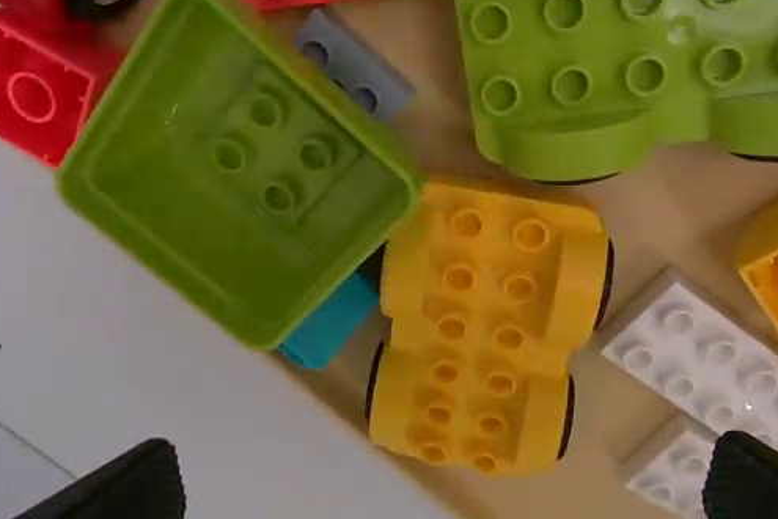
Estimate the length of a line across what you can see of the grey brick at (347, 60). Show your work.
Physical span ≈ 3.3 cm
Edge pixels: (305, 20), (400, 109)
Apparent span = √((400 − 305)² + (109 − 20)²) = 130 px
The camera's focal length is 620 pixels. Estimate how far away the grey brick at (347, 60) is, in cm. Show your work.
Distance = focal length × physical span ÷ apparent span = 620 × 3.3 ÷ 130 = 15.7 cm
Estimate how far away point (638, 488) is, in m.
0.22
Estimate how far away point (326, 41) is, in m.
0.16
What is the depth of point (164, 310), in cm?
21.9
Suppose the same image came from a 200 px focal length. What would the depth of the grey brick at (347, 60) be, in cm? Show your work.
Distance = focal length × physical span ÷ apparent span = 200 × 3.3 ÷ 130 = 5.1 cm
